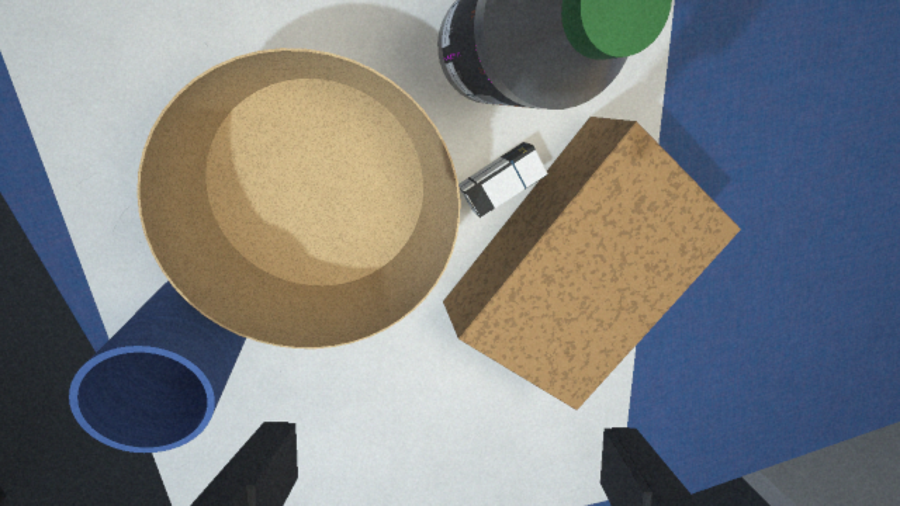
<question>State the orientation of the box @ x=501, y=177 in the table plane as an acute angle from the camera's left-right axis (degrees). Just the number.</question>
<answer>31</answer>
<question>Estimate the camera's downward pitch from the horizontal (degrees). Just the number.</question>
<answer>67</answer>
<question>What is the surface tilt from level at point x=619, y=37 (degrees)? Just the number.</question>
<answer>0</answer>
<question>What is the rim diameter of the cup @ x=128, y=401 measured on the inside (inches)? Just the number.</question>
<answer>2</answer>
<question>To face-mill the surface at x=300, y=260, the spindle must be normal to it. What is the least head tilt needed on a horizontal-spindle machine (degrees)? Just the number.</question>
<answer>90</answer>
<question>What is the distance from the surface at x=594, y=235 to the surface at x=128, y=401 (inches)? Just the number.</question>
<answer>11</answer>
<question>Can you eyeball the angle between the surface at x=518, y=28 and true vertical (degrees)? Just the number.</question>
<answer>33</answer>
